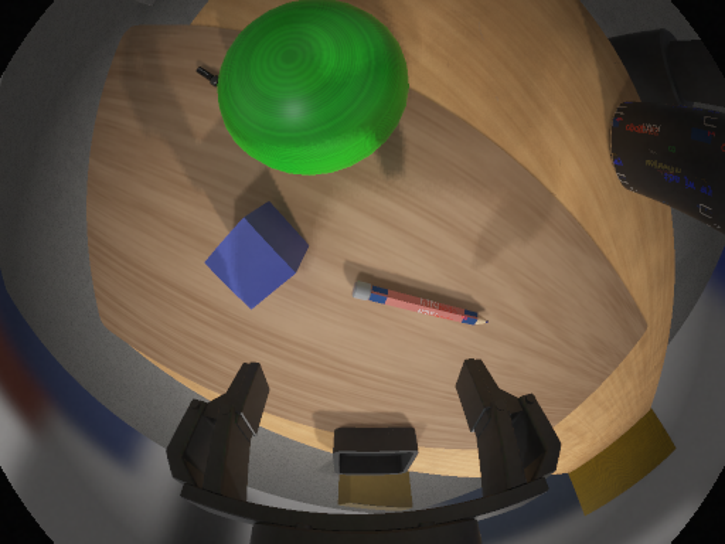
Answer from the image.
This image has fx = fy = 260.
How far does the pencil at (x=415, y=303) lie from the point of view of this shot? In cm, please. Roughly is fine. 15
How far does the ball at (x=313, y=87) lie from the point of view of this shot? In cm, please. Roughly is fine. 5
How far does the cube at (x=258, y=255) lie from the point of view of this shot? In cm, please. Roughly is fine. 11
How far does the bolt at (x=208, y=75) lie from the point of view of this shot? In cm, please. Roughly is fine. 9
How far does the surface at (x=500, y=128) lie from the point of view of this shot? In cm, please. Roughly is fine. 11
